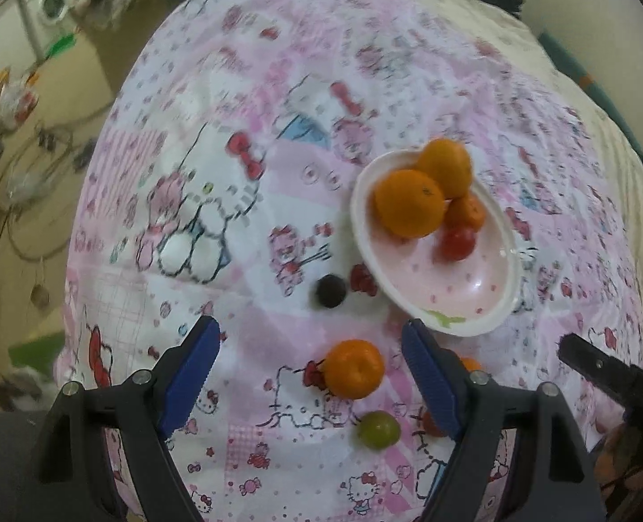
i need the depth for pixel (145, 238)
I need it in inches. Maybe 7.0 inches.
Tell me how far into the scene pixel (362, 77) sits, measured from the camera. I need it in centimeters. The camera is 32.0 centimeters from pixel (362, 77).
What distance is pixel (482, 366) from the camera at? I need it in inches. Pixel (482, 366) sits about 8.7 inches away.
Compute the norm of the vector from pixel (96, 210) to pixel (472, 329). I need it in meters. My estimate is 0.369 meters.
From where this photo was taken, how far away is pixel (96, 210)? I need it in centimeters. I'd say 20.5 centimeters.
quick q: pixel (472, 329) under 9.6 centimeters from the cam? nope
